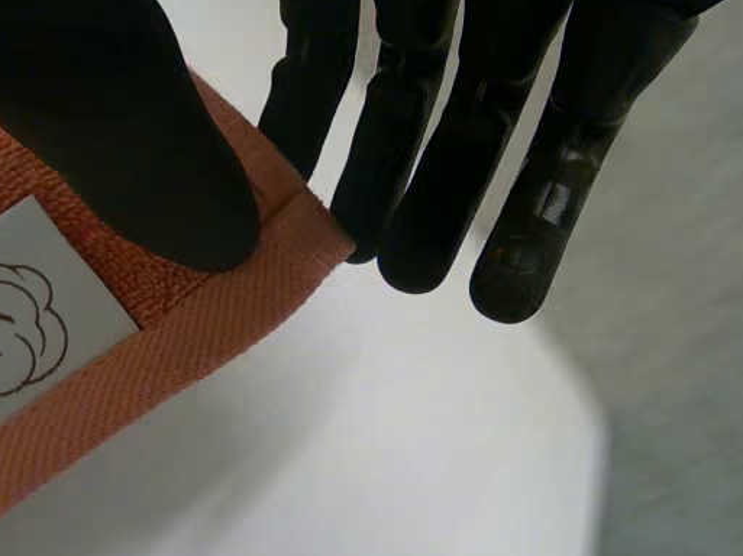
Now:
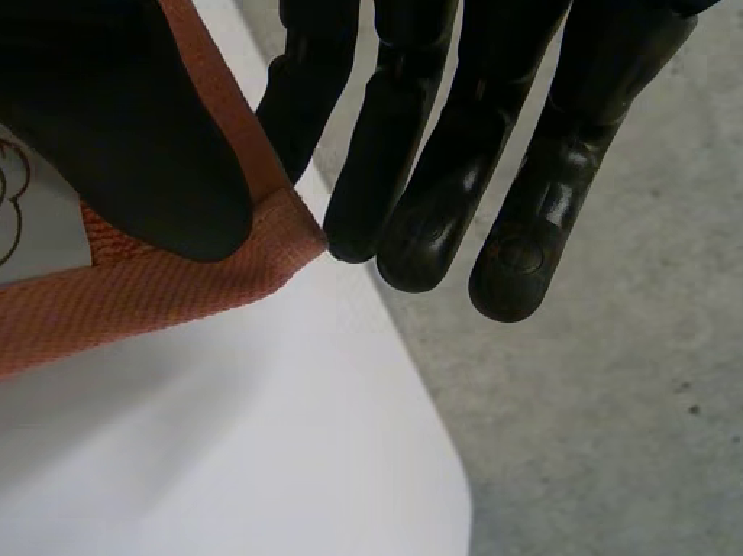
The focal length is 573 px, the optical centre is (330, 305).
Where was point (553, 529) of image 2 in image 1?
[689, 448]
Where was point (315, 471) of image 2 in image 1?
[454, 408]
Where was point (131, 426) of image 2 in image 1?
[327, 385]
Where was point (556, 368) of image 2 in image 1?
[668, 305]
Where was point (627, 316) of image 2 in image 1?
[730, 250]
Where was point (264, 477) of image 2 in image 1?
[416, 412]
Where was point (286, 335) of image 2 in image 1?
[419, 312]
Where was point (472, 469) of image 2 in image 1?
[604, 403]
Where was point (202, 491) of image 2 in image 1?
[376, 422]
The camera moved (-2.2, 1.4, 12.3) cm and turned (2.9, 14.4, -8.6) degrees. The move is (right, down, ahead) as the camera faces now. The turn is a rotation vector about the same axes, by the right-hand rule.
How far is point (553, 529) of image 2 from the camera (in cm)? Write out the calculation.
In image 1: (689, 448)
Lens distortion: small
Corrected for the turn = (689, 448) rotated by (-2.9, -14.4, 8.6) degrees = (493, 499)
Parallax in x = 493 − 553 = -60 px
Pixels from centre = 493 − 330 = 163 px
Depth = (focal length × move right − pixels from centre × move ahead) / parallax = (573 × (-2.2) − 163 × 12.3) / (-60) = (-1260.6 − 2004.9) / (-60) = -3265.5 / (-60) = 54.4 cm
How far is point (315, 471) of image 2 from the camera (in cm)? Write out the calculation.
In image 1: (454, 408)
Lens distortion: small
Corrected for the turn = (454, 408) rotated by (-2.9, -14.4, 8.6) degrees = (290, 443)
Parallax in y = 443 − 471 = -28 px
Pixels from centre = 443 − 305 = 138 px
Depth = (focal length × move down − pixels from centre × move ahead) / parallax = (573 × 1.4 − 138 × 12.3) / (-28) = (802.2 − 1697.4) / (-28) = -895.2 / (-28) = 32.0 cm
